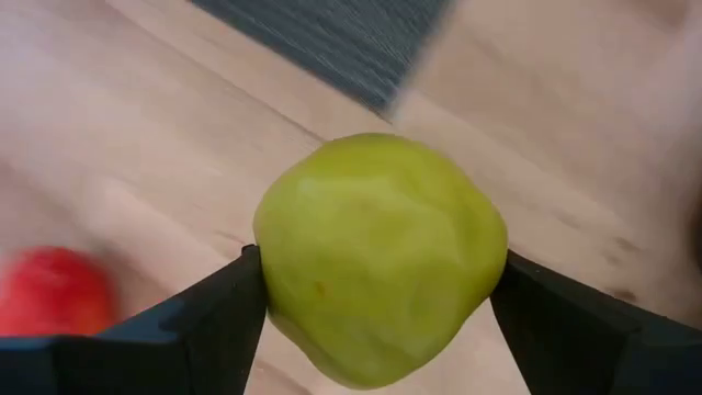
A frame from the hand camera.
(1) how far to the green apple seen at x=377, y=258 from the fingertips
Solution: 1.2 in.
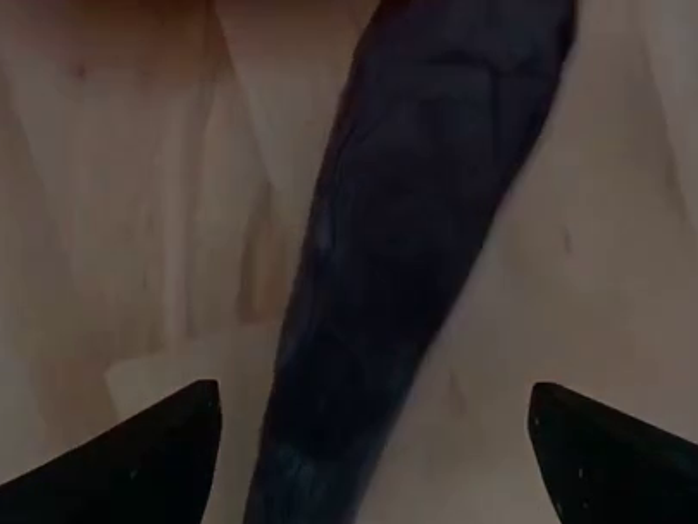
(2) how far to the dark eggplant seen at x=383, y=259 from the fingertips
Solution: 1.4 in.
